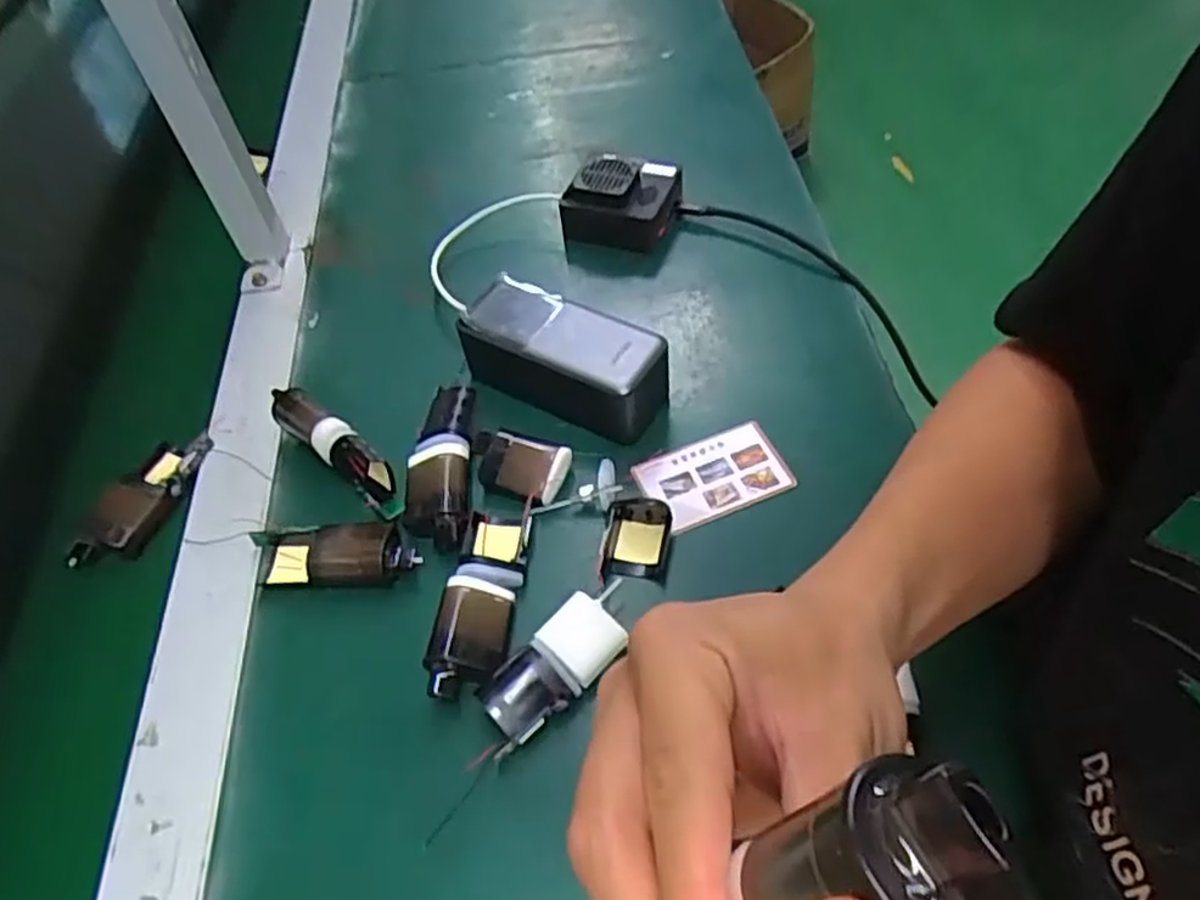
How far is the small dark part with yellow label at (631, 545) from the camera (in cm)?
43.9
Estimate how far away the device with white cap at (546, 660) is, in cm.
40.1
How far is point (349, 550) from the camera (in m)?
0.438
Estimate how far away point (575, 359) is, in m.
0.475
